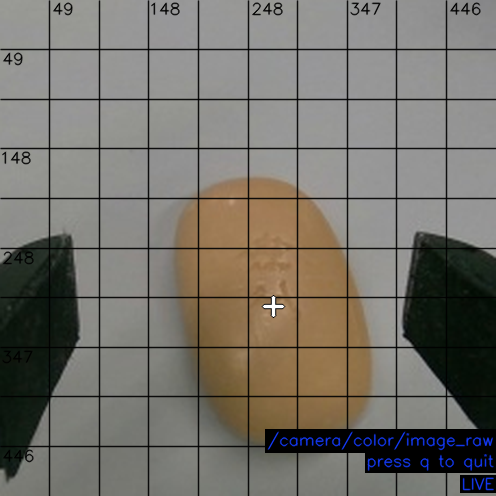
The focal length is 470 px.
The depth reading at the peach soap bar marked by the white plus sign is 141 millimetres.
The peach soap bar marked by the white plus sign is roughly 55 millimetres across.
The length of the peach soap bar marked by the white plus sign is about 87 millimetres.
